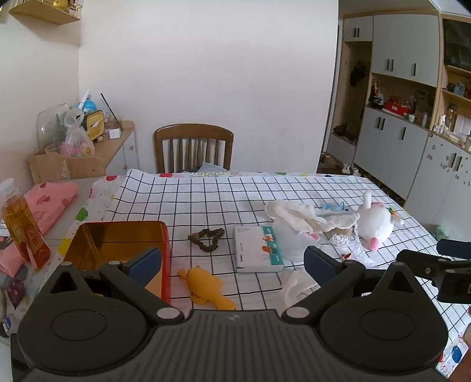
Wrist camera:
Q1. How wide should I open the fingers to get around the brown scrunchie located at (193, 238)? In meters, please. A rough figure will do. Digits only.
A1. 0.06

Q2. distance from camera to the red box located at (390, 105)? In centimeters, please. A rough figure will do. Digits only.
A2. 196

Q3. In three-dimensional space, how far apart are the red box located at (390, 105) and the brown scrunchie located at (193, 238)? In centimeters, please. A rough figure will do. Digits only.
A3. 273

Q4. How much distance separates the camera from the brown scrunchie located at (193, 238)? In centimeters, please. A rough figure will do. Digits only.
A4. 43

